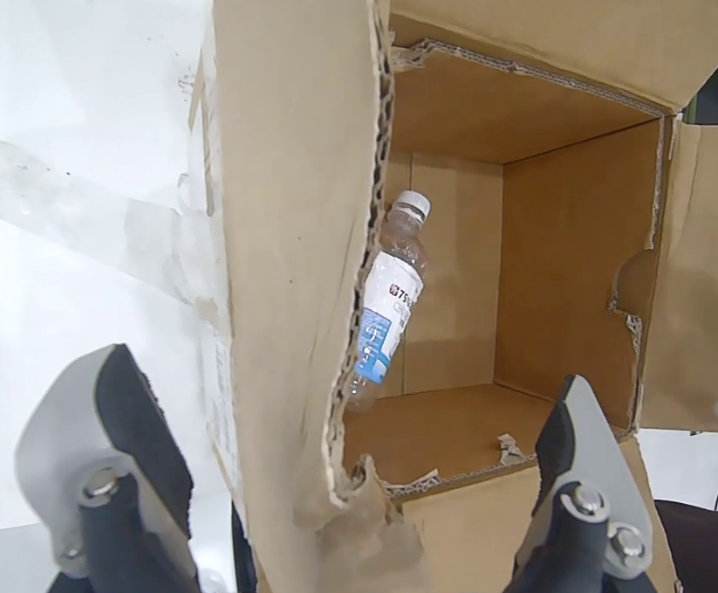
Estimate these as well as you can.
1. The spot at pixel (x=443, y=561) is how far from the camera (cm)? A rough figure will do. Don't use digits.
twenty-one centimetres
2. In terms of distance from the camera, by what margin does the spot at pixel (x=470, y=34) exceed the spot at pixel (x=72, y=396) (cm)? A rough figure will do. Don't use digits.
twelve centimetres
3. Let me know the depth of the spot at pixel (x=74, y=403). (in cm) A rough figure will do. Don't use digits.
eight centimetres
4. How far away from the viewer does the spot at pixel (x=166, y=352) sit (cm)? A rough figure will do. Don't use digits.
thirty-one centimetres
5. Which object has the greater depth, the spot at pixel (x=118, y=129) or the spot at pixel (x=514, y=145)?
the spot at pixel (x=514, y=145)
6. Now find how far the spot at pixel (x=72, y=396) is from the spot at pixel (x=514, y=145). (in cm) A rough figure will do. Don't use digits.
thirty-eight centimetres
